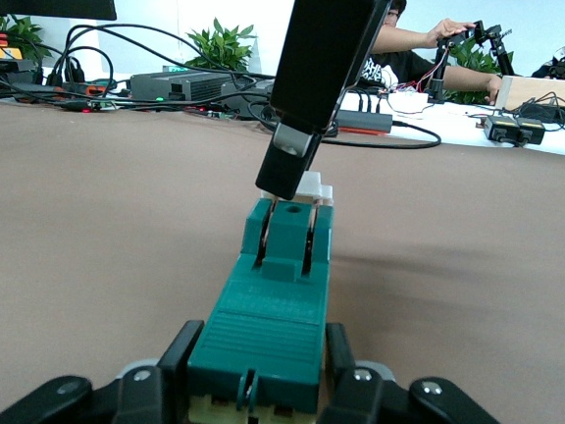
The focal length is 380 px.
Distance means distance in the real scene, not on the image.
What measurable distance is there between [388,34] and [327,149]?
1128mm

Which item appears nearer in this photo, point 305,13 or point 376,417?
point 376,417

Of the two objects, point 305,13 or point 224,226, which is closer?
point 305,13

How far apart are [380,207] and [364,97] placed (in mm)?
419

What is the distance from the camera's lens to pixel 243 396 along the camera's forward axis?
0.12 meters

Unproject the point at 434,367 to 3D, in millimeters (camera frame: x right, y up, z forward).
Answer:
(67, -68, 164)

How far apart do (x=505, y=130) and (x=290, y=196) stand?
2.020 ft

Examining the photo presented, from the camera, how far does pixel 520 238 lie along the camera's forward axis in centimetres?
28.6

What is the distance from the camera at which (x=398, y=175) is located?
16.47 inches

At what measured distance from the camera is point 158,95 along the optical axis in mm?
711

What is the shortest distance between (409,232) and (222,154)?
0.25 metres

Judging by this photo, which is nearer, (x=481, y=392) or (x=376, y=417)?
(x=376, y=417)

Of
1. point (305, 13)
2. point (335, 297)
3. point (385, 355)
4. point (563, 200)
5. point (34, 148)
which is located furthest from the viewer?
point (34, 148)

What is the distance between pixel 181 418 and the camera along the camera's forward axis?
0.425ft

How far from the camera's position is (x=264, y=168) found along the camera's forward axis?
190mm

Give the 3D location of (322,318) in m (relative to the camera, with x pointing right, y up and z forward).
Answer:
(0.015, -0.041, 0.144)

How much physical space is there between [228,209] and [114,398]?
0.671ft

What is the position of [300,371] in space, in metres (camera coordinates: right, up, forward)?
(0.006, -0.051, 0.120)

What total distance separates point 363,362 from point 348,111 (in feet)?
1.81

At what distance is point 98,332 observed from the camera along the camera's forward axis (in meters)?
0.17

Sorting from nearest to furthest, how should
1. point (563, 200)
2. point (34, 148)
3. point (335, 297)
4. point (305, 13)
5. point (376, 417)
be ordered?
point (376, 417), point (305, 13), point (335, 297), point (563, 200), point (34, 148)

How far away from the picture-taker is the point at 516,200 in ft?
1.19

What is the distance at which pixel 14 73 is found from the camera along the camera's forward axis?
2.663ft
